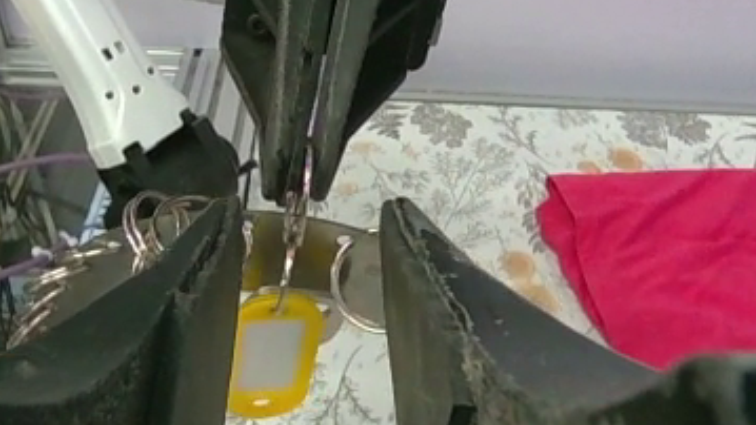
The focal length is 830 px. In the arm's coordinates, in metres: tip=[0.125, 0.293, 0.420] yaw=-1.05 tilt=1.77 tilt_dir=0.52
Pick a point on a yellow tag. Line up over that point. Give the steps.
Yellow tag: pixel (274, 337)
Where the gripper would land: below the image
Offset right in the image ≈ -0.008 m
Offset up in the image ≈ 0.008 m
Image right, in the arm's axes = (cos(yaw), sin(yaw)) = (cos(-1.05), sin(-1.05)) = (0.498, -0.867)
Image up, in the arm's axes = (-sin(yaw), cos(yaw)) = (0.867, 0.498)
Move = offset right · image right + offset up · image up = -0.008 · (0.498, -0.867) + 0.008 · (0.867, 0.498) = (0.003, 0.011) m
New position = tip + move = (0.125, 0.293) + (0.003, 0.011) = (0.128, 0.304) m
Length of the move = √(0.003² + 0.011²) = 0.011 m
Lined up before moving (within 0.02 m)? 0.011 < 0.02, so yes
